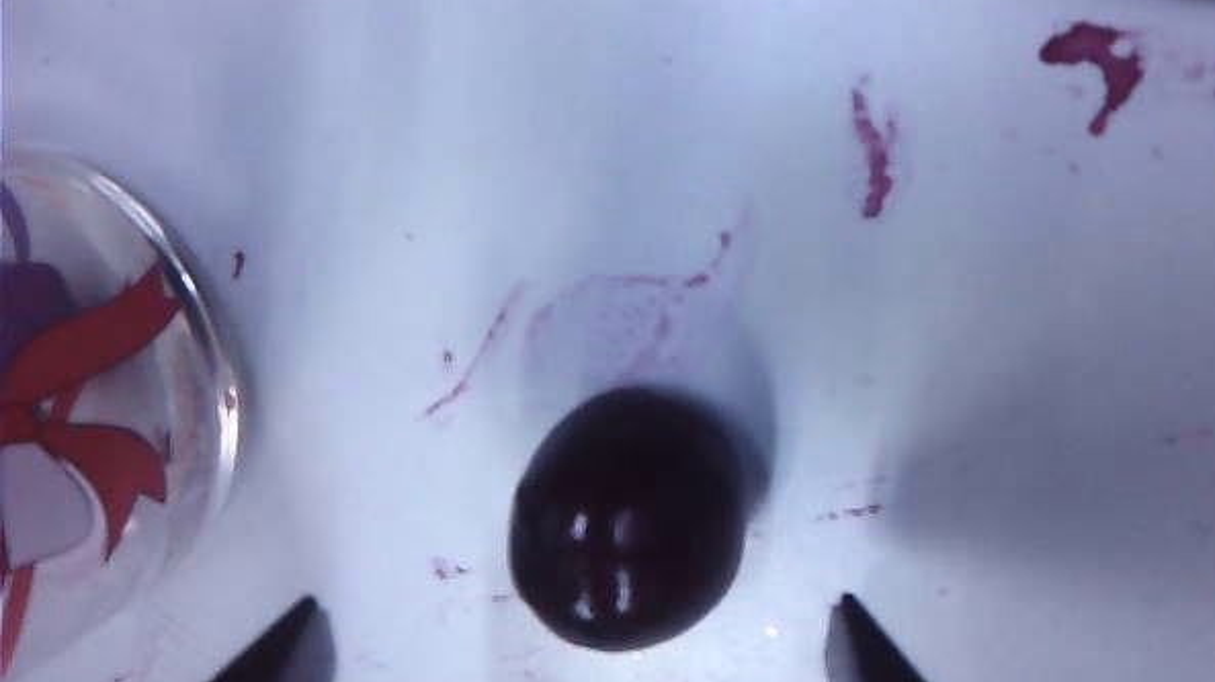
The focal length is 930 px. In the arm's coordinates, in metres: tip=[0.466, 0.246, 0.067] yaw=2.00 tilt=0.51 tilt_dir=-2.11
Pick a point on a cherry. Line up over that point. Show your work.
Cherry: at (630, 519)
Where the gripper would land: (606, 569)
Gap right in the image: about 0.002 m
Gap up in the image: about 0.005 m
Image right, in the arm's axes = (cos(yaw), sin(yaw)) = (cos(2.00), sin(2.00)) = (-0.416, 0.909)
Image up, in the arm's axes = (-sin(yaw), cos(yaw)) = (-0.909, -0.416)
Move = gap right * image right + gap up * image up = 0.002 * (-0.416, 0.909) + 0.005 * (-0.909, -0.416) = (-0.005, 0.000) m
Target = tip + move = (0.466, 0.246) + (-0.005, 0.000) = (0.461, 0.246) m
Distance to move = sqrt((-0.005)^2 + 0.000^2) = 0.005 m
Already lined up (within 0.02 m)? 0.005 < 0.02, so yes
